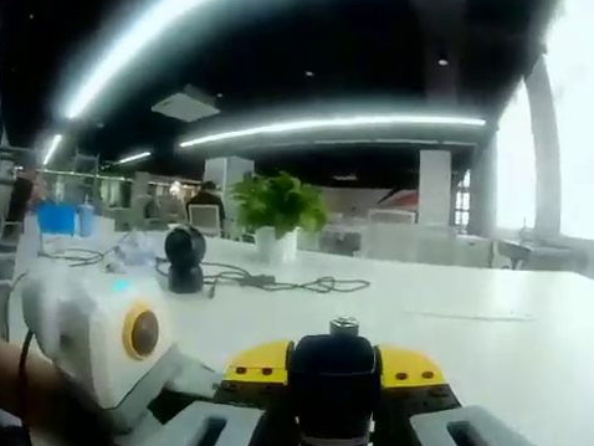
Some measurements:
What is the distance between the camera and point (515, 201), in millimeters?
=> Roughly 2419 mm.
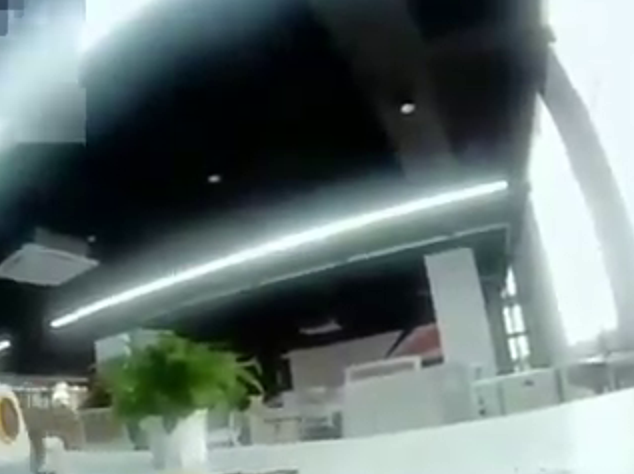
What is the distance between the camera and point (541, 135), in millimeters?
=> Roughly 3089 mm.
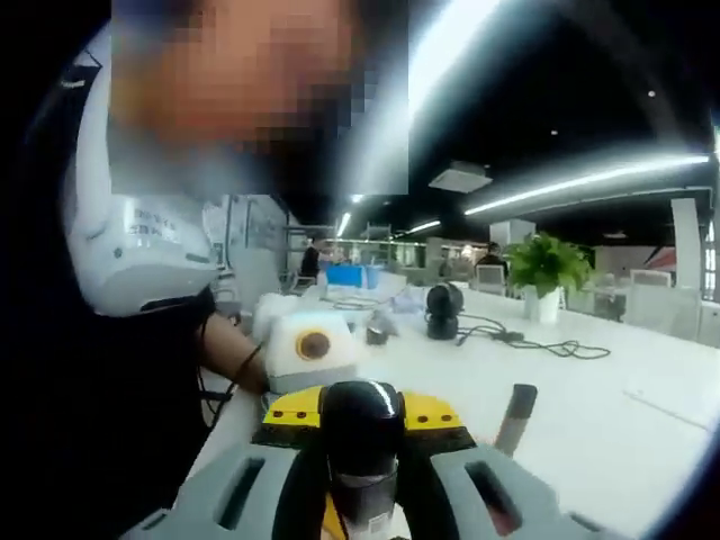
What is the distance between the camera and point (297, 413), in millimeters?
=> Roughly 79 mm.
